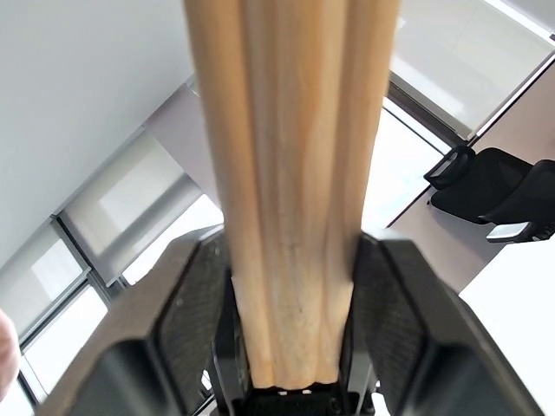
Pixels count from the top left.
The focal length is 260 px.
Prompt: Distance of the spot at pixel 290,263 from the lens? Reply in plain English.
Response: It's 7.9 centimetres away.

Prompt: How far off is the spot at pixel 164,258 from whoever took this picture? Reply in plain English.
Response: Its depth is about 6.6 centimetres.

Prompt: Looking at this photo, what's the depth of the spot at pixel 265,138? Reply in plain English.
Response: Approximately 6.4 centimetres.

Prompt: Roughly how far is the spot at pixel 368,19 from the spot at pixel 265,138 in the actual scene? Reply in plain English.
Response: Roughly 3.2 centimetres.

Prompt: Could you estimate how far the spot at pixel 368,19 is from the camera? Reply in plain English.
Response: Roughly 5.5 centimetres from the viewpoint.

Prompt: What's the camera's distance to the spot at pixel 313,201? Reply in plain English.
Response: That's 7.0 centimetres.

